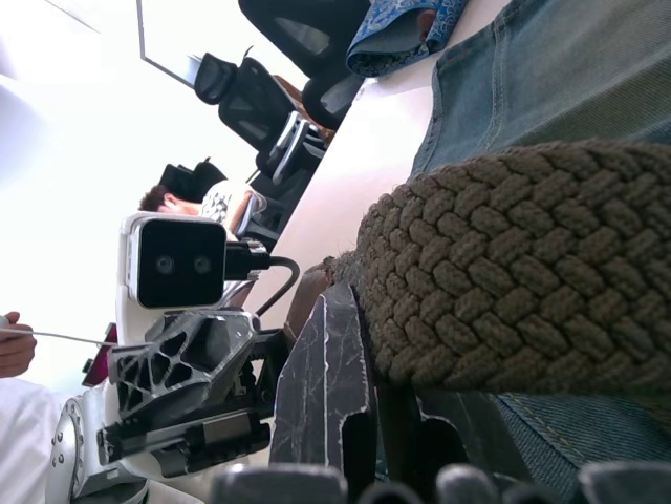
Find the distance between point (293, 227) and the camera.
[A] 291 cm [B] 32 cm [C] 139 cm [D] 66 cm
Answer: [D] 66 cm
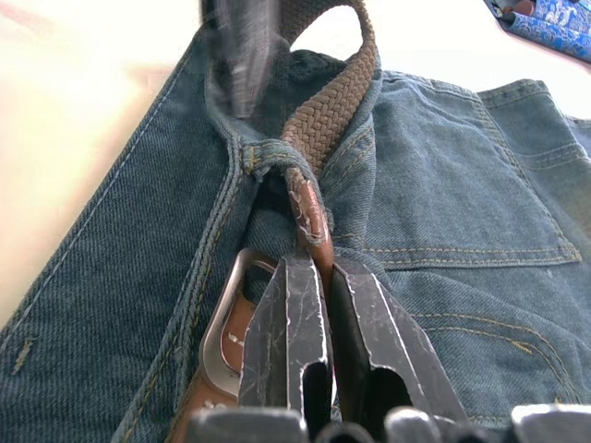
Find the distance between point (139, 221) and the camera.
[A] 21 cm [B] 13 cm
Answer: [B] 13 cm
